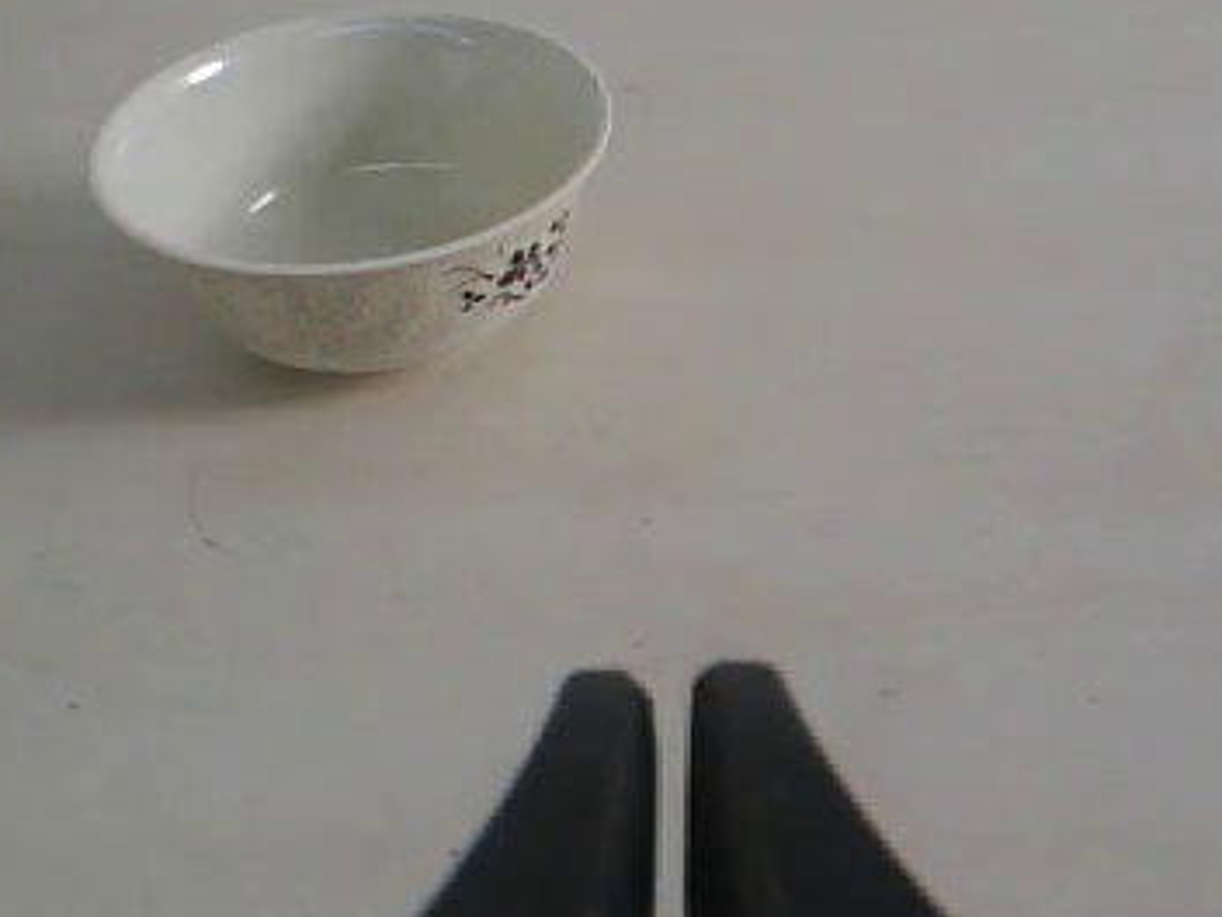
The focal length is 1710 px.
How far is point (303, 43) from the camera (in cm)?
45.9
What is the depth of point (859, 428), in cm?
40.6
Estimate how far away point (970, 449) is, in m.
0.399
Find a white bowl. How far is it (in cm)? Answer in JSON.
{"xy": [359, 185], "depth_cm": 47.3}
